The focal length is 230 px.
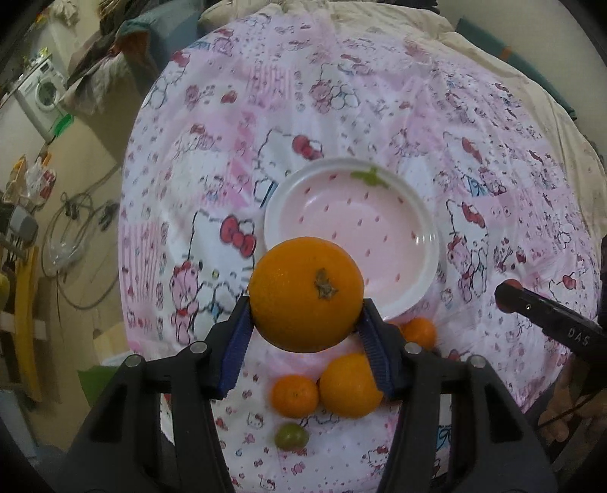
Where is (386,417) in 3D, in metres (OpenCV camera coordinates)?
(0.085, 0.182, 0.183)

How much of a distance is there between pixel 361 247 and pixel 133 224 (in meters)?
0.30

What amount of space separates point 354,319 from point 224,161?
249 millimetres

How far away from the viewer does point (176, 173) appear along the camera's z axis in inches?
10.17

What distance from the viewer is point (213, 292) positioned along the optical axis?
20.8cm

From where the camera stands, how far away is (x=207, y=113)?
0.963ft

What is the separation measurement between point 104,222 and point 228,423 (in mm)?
1058

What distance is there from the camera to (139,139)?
253 mm

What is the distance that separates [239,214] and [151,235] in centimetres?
12.6

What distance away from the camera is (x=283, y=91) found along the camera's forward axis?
343mm

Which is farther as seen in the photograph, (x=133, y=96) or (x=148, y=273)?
(x=133, y=96)

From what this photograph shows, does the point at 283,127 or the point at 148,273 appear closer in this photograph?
the point at 148,273

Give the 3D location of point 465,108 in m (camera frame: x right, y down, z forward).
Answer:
(0.373, -0.312, 0.378)

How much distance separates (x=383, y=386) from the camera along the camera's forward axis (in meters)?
0.07

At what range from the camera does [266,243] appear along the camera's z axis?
23.0cm

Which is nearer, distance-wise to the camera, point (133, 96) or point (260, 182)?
point (260, 182)

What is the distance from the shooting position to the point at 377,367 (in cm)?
7.9

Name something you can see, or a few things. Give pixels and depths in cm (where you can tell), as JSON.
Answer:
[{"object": "washing machine", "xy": [41, 95]}, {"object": "small green fruit", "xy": [291, 437], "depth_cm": 15.7}, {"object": "pink strawberry-pattern plate", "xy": [398, 197], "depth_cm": 28.2}]
